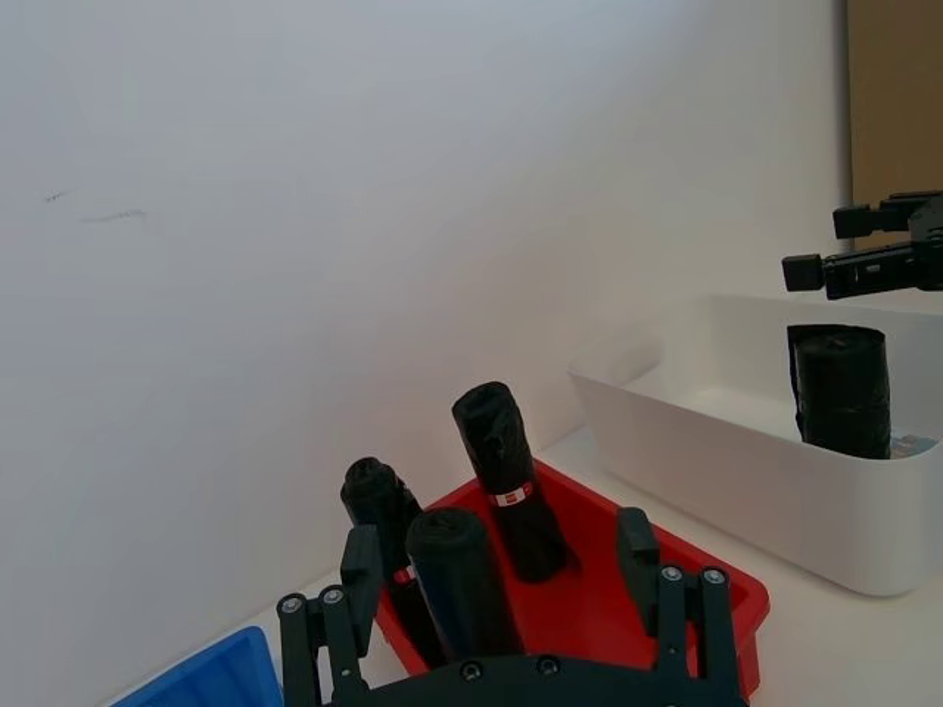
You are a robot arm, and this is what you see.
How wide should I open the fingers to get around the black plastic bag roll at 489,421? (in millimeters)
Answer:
That'd be about 37 millimeters.
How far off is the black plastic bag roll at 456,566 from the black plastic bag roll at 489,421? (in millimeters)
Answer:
I'd say 133 millimeters.
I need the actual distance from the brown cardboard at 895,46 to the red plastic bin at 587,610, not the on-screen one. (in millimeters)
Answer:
Just about 758 millimeters.
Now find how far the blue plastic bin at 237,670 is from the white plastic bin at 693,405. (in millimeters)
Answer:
My estimate is 483 millimeters.
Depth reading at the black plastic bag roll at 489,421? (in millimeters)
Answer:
It's about 394 millimeters away.
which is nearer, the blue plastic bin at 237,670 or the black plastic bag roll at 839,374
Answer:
Pretty sure it's the black plastic bag roll.
